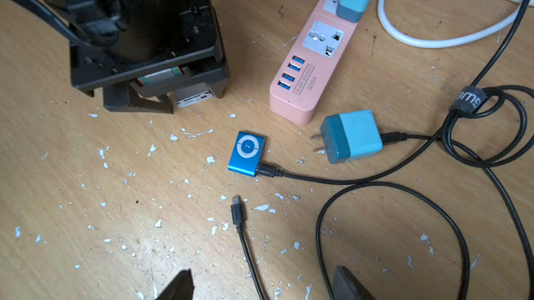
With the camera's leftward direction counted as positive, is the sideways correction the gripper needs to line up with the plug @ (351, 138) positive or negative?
negative

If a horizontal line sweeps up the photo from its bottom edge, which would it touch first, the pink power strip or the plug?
the plug

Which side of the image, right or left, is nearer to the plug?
right

